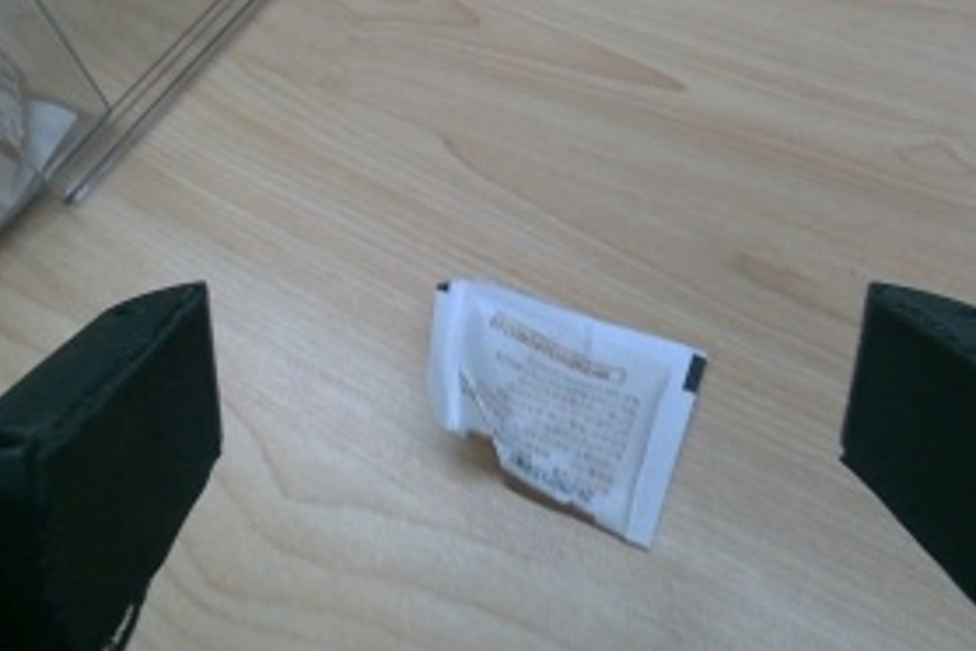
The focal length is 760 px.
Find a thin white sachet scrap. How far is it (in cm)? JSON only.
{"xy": [557, 383], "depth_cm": 18.1}
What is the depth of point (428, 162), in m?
0.226
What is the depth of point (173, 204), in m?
0.226
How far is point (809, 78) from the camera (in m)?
0.231
